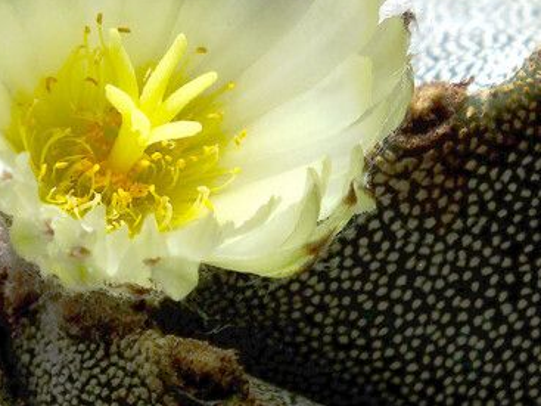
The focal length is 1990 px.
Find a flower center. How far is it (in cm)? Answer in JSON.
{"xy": [124, 135], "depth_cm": 17.1}
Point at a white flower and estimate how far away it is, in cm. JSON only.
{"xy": [158, 52], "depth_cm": 17.9}
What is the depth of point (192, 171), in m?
0.18
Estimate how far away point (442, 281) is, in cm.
18.7
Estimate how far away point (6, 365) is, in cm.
18.2
